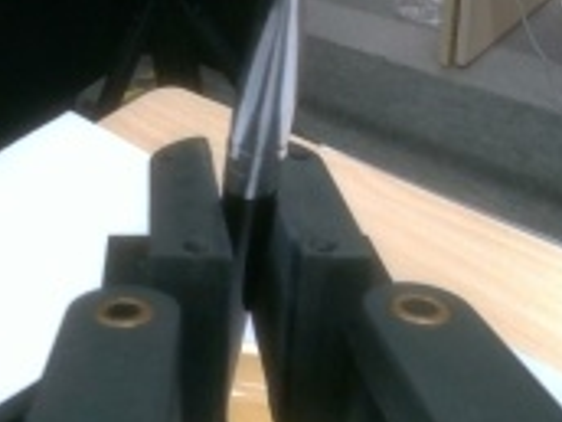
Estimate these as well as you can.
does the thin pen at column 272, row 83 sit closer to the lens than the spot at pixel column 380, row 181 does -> Yes
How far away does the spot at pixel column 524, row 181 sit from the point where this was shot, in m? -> 1.571 meters
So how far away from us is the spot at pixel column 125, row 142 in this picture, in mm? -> 526 millimeters
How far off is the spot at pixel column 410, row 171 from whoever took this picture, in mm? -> 1625 millimeters
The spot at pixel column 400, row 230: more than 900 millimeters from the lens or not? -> No
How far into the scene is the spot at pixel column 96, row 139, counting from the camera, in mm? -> 505 millimeters
